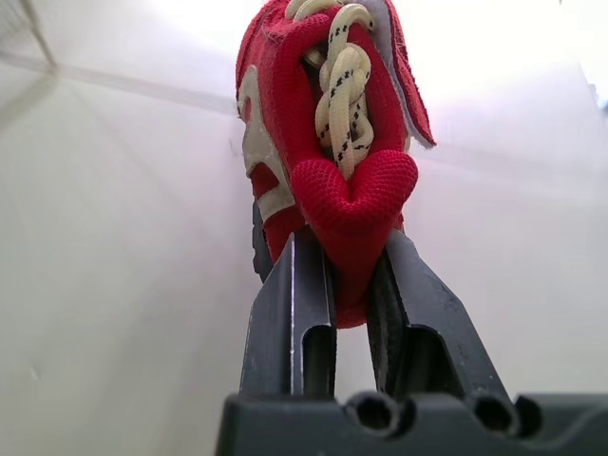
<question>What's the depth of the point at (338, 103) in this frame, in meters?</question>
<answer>Its depth is about 0.08 m.</answer>
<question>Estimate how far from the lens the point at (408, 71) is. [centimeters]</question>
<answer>Approximately 10 cm.</answer>
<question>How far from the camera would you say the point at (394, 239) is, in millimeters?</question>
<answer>Somewhere near 78 mm.</answer>
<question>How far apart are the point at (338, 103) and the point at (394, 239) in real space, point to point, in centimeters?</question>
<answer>3 cm or so.</answer>
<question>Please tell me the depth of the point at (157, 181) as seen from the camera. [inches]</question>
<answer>I'd say 8 in.</answer>
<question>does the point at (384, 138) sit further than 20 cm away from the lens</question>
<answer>nope</answer>
